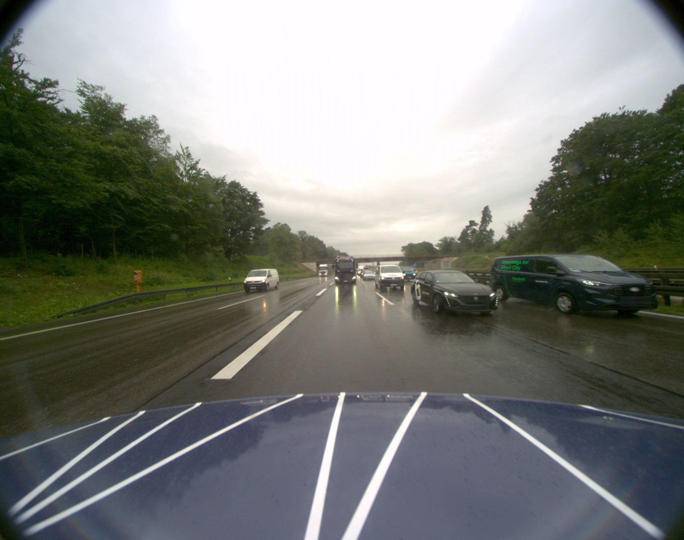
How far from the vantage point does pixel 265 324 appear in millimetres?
7695

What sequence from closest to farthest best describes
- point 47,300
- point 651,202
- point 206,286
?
1. point 47,300
2. point 206,286
3. point 651,202

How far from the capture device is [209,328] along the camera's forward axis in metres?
7.39

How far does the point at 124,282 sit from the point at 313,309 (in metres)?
15.3

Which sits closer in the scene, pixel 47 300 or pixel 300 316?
pixel 300 316

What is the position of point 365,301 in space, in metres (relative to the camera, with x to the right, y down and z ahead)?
(1.13, 1.48, 12.47)

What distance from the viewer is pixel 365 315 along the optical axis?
8595mm

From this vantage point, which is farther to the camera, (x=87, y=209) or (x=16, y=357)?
(x=87, y=209)

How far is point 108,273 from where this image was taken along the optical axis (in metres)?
16.8

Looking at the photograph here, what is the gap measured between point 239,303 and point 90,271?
1194 cm

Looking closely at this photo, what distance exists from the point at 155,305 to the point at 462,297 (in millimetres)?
16579

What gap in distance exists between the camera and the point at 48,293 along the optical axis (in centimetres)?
1199

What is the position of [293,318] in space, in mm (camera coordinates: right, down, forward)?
(-1777, 1629, 8614)

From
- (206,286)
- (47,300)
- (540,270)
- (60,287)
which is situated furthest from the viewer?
(206,286)

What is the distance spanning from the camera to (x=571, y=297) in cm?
728

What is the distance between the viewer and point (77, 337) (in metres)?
7.06

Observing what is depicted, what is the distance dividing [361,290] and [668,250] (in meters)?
37.8

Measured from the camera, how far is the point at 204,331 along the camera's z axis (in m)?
7.08

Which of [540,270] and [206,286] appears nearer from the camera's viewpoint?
[540,270]

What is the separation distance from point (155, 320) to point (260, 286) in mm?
10280

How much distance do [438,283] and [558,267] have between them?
433 cm

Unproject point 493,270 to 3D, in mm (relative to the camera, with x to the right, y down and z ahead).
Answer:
(6899, -97, 11018)

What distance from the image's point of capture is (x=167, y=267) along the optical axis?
24.0 m
